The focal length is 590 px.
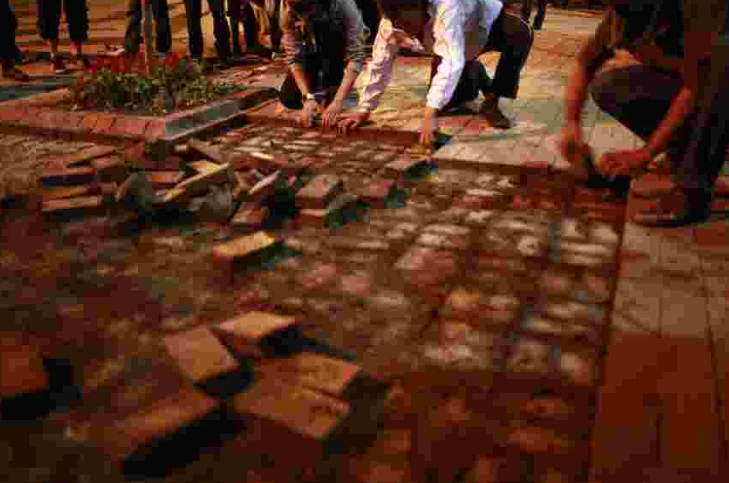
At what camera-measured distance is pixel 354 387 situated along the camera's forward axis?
1739 millimetres

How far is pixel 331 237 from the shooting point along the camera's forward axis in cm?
285

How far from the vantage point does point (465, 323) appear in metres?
2.13

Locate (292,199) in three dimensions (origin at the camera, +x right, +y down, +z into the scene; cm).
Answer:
(-39, -22, 315)

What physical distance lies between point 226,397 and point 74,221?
5.78 ft

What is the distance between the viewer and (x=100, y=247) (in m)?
2.77

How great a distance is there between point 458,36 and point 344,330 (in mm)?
2501

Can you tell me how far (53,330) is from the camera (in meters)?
2.13

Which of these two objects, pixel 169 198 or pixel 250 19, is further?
pixel 250 19

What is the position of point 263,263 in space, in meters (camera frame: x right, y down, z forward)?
(-0.44, 0.10, 2.60)

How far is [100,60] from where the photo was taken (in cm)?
506

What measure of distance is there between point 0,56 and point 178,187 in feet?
14.7

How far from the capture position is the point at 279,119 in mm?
4790

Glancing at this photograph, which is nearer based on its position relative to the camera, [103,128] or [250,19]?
[103,128]

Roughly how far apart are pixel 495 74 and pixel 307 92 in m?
1.49

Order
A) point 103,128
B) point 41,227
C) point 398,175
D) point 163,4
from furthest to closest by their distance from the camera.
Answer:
point 163,4, point 103,128, point 398,175, point 41,227

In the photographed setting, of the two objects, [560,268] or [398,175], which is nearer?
[560,268]

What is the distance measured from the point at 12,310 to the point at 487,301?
1798 mm

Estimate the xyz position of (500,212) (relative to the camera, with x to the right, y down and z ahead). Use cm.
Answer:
(72, -15, 310)

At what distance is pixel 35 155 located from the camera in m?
4.07

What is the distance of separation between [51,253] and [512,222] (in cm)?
219

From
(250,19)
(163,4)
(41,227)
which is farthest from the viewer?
(250,19)

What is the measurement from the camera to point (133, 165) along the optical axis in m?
3.58
